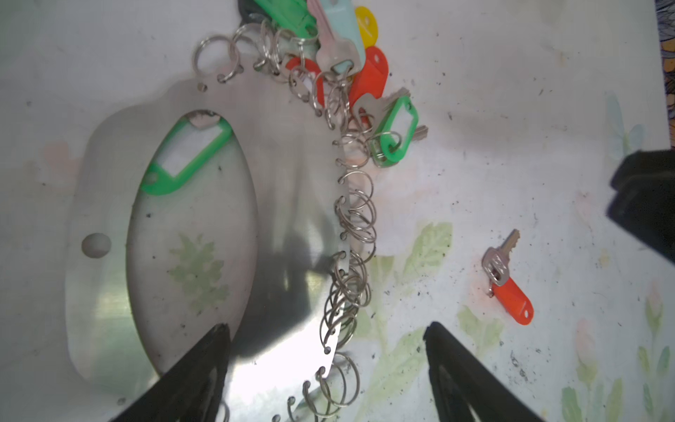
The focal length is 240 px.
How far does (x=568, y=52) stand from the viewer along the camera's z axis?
0.261 meters

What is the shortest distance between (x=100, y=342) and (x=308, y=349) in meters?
0.090

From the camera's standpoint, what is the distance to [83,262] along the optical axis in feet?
0.313

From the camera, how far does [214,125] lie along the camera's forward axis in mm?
118

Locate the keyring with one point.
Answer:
[285, 182]

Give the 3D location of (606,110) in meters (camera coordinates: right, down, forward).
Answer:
(0.339, -0.105, 0.288)

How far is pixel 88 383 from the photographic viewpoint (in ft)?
0.308

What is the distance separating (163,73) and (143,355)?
0.385 feet

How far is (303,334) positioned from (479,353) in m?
0.143

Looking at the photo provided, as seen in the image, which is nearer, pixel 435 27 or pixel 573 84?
pixel 435 27

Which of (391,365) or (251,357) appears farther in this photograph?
(391,365)

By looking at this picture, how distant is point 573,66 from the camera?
0.263m

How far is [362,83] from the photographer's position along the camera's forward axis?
14.8 centimetres

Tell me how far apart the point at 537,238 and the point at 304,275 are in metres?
0.221

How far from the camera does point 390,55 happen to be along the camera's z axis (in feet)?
0.537

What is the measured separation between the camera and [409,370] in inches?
6.03

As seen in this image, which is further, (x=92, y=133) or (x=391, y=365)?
(x=391, y=365)

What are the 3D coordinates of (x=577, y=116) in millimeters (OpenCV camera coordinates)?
(272, -88, 259)
